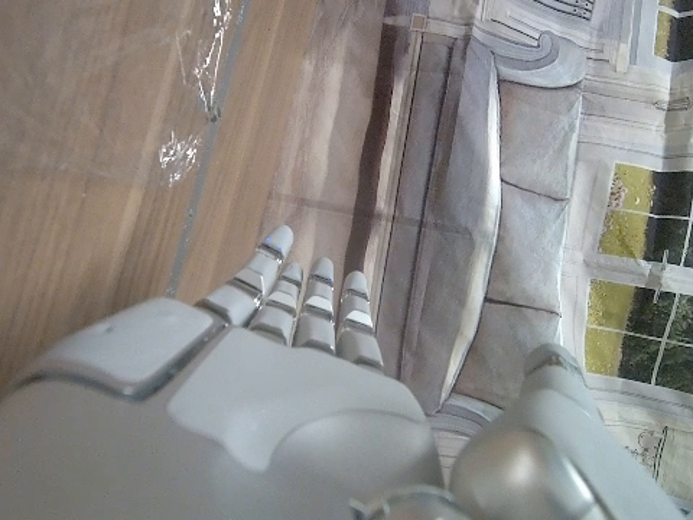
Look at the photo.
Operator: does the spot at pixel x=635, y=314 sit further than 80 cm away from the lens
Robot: No.
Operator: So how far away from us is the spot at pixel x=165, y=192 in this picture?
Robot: Somewhere near 0.226 m.
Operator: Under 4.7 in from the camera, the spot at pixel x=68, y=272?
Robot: No.
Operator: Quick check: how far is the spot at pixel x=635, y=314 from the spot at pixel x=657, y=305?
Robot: Around 0.033 m.
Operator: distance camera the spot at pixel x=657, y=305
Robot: Around 0.552 m.
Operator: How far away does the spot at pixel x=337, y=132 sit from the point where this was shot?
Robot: 0.553 m.
